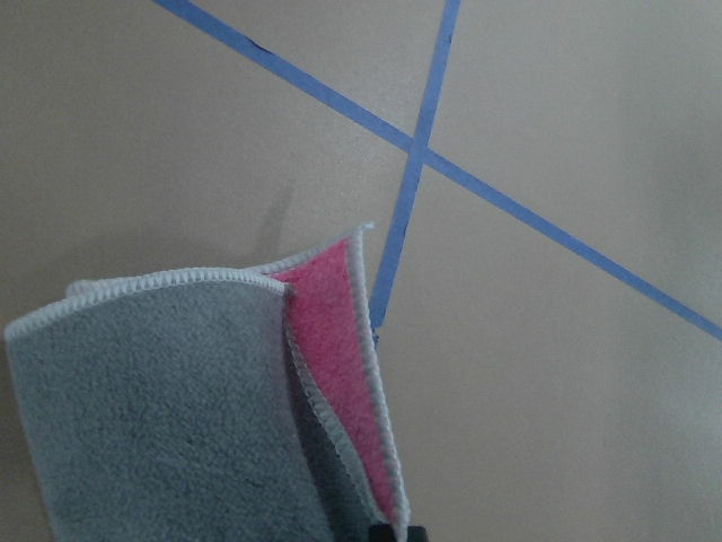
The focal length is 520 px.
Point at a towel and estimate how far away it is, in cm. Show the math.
Pixel: (201, 403)
Endpoints: (26, 437), (380, 384)
Apparent size = sqrt((380 - 26)^2 + (437 - 384)^2) = 358 px
Actual size ≈ 11.8 cm
Depth = focal length * actual size / apparent size = 520 * 11.8 / 358 = 17.1 cm
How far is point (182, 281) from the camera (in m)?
0.191
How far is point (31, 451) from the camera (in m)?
0.172
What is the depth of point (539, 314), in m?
0.303
